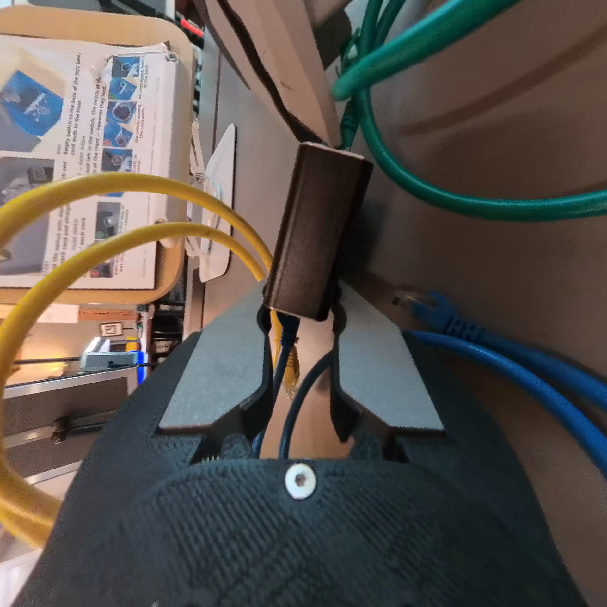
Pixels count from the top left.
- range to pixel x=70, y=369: 153.5 in
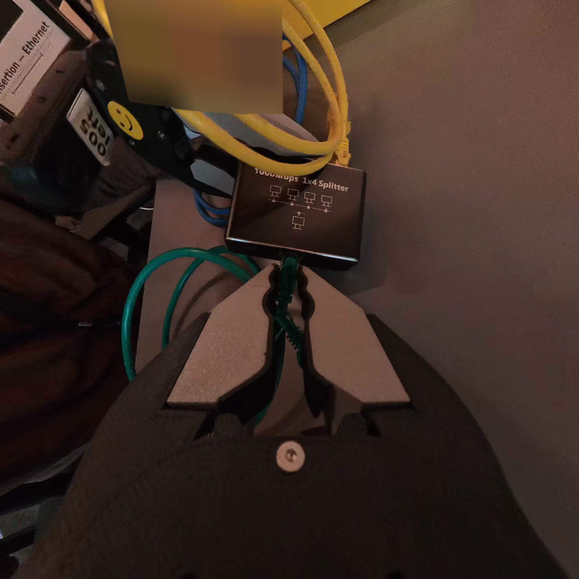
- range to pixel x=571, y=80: 5.8 in
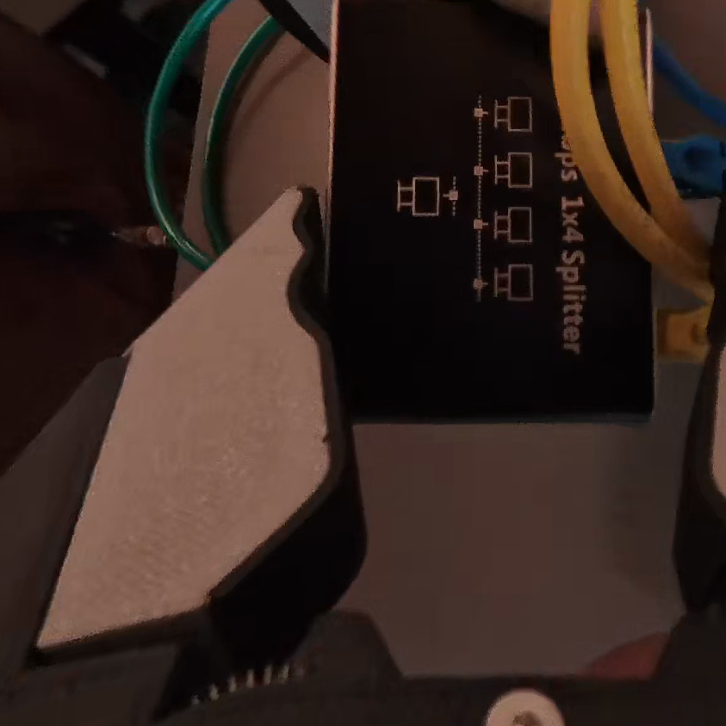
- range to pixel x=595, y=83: 4.6 in
